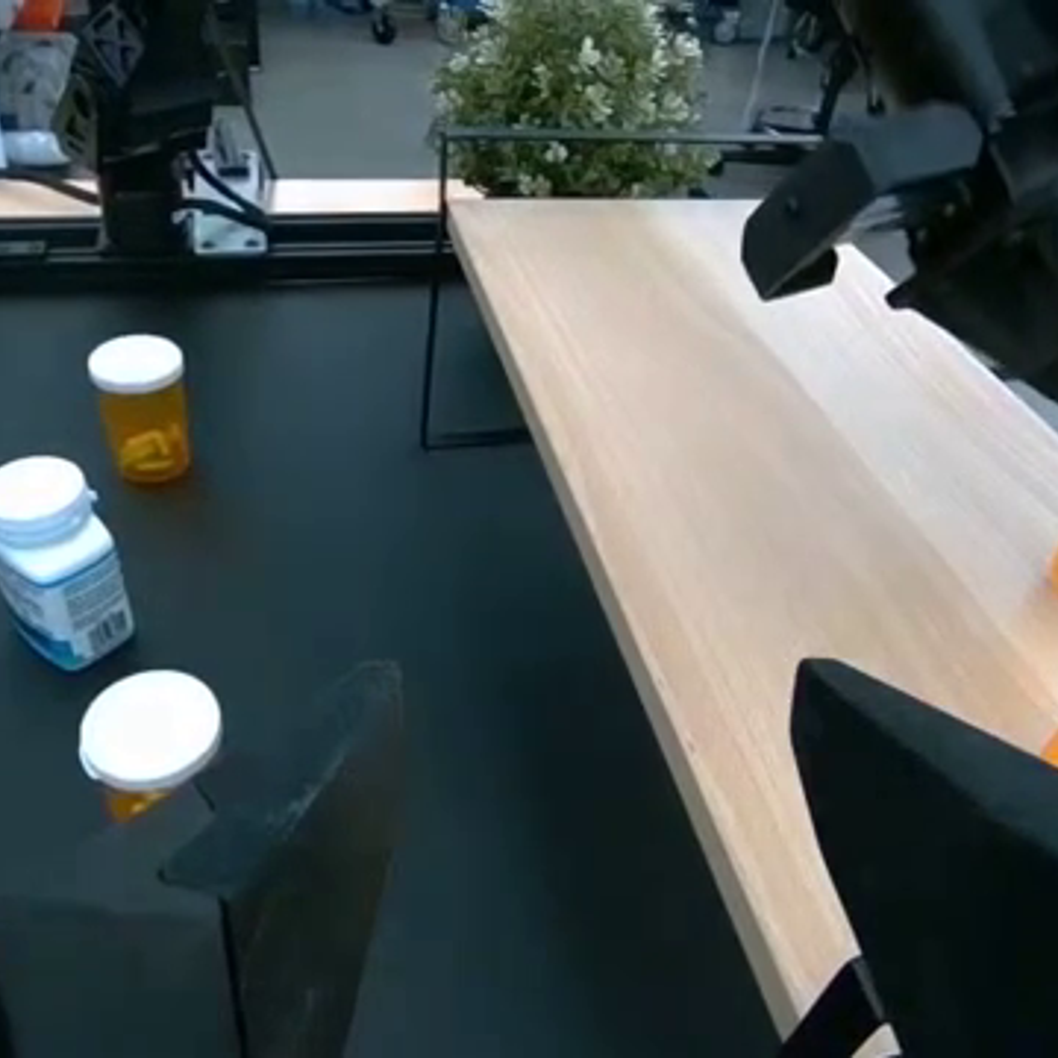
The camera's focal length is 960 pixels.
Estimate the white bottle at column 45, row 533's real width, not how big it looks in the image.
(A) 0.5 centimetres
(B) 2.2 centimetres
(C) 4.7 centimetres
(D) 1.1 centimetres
C
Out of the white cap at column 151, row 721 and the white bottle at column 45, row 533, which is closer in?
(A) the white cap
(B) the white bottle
A
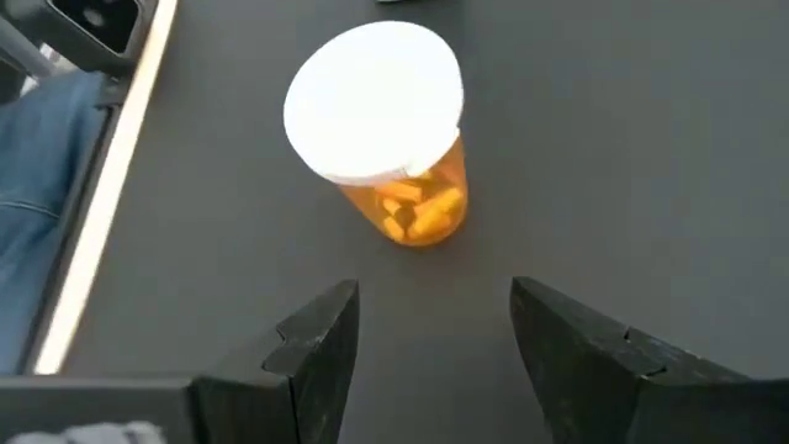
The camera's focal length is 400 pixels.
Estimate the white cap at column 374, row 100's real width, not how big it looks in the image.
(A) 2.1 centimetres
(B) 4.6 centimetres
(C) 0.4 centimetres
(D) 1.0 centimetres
B
